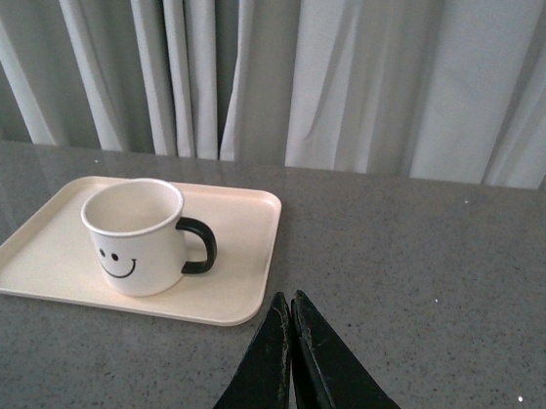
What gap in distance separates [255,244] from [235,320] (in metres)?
0.123

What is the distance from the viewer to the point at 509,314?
379 mm

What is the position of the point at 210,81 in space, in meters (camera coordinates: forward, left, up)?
(0.558, 0.090, 0.176)

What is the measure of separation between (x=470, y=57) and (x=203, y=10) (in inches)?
13.16

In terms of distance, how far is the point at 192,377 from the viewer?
1.029 feet

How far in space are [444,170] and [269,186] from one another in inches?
10.17

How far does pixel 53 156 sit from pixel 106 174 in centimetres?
12.9

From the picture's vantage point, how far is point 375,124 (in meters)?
0.558

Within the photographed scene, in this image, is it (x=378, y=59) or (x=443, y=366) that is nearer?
(x=443, y=366)

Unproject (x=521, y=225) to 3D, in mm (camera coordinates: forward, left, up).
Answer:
(503, -316, -28)

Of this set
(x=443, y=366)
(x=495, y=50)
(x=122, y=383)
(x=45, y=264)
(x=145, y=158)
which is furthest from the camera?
(x=145, y=158)

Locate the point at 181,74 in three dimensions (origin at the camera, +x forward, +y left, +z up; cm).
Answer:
(55.6, 13.2, 18.6)

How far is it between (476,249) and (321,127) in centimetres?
25.5

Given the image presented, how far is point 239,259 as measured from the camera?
1.431ft

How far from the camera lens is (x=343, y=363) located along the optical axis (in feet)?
0.235

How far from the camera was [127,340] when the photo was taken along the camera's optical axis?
342 mm

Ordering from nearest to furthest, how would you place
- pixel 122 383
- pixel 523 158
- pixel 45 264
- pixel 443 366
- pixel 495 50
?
pixel 122 383 < pixel 443 366 < pixel 45 264 < pixel 495 50 < pixel 523 158

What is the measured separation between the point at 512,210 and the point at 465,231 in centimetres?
9.7

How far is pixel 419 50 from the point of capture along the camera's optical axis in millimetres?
515

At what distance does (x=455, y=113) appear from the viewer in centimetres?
52.2

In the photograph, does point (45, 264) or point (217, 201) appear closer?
point (45, 264)

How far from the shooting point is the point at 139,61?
593mm

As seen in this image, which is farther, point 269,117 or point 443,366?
point 269,117
